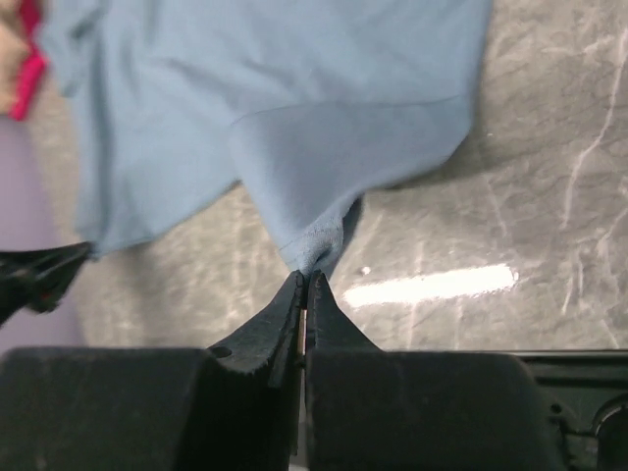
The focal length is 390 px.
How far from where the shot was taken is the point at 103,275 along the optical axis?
0.64 m

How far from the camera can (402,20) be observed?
0.890ft

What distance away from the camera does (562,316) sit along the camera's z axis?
24.4cm

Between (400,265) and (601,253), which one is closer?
(601,253)

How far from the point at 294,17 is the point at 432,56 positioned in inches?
5.16

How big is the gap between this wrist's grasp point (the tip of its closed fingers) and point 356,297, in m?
0.20

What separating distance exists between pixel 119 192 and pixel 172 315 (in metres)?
0.19

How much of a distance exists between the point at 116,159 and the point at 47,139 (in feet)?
0.85

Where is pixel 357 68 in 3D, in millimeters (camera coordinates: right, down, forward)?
(28, -128, 297)

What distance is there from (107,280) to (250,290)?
350 millimetres

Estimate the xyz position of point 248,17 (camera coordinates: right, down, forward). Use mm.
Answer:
(-68, -201, 355)

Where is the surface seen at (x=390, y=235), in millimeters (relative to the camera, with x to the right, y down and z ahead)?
(54, 1, 308)

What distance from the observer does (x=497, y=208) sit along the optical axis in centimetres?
25.6

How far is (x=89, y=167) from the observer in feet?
1.84

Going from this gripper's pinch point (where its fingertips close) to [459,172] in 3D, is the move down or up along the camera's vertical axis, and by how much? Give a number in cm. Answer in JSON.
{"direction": "up", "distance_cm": 6.1}

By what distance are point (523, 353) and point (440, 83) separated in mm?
193

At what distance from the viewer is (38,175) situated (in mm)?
757

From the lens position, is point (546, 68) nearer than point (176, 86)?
Yes

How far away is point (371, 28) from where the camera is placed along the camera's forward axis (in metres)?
0.29

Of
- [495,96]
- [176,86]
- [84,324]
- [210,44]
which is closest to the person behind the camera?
[495,96]

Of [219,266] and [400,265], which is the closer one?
[400,265]

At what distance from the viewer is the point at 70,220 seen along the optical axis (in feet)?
2.26

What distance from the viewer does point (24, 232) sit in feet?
2.45

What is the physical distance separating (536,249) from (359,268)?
13.7 centimetres

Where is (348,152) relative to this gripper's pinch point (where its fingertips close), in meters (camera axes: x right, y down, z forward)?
(0.025, -0.077, 0.131)

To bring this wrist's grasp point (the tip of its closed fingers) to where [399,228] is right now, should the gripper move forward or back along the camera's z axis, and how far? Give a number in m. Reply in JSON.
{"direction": "forward", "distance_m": 0.152}

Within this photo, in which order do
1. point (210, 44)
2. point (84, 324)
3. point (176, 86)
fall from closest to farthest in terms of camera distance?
point (210, 44), point (176, 86), point (84, 324)
